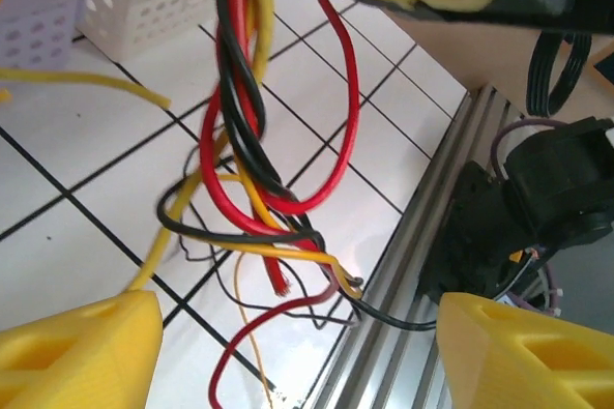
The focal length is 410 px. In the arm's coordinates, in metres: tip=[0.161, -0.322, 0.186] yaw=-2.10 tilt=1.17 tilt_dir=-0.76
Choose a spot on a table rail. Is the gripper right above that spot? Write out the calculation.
Table rail: at (410, 265)
Where the gripper would land: (143, 400)
Offset right in the image ≈ 0.204 m
Offset up in the image ≈ 0.113 m
Image right, in the arm's axes = (cos(yaw), sin(yaw)) = (cos(-2.10), sin(-2.10)) = (-0.505, -0.863)
Image up, in the arm's axes = (-sin(yaw), cos(yaw)) = (0.863, -0.505)
Move = offset right · image right + offset up · image up = 0.204 · (-0.505, -0.863) + 0.113 · (0.863, -0.505) = (-0.006, -0.233) m
Goal = tip + move = (0.161, -0.322) + (-0.006, -0.233) = (0.155, -0.555) m
Distance to move = √((-0.006)² + (-0.233)²) = 0.233 m
Lined up (within 0.02 m)? 0.233 ≥ 0.02, so no
